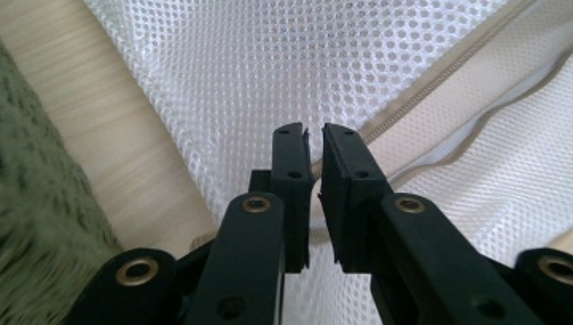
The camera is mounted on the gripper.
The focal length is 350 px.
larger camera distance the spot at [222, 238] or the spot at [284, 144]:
the spot at [284, 144]
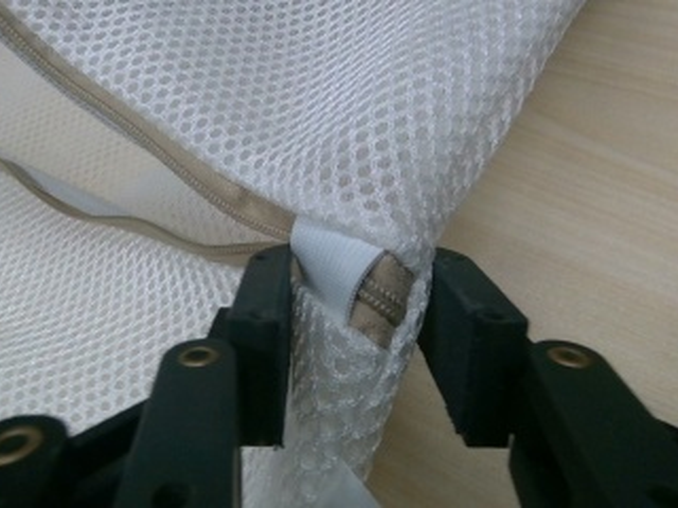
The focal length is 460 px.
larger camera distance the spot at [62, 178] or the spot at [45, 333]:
the spot at [62, 178]
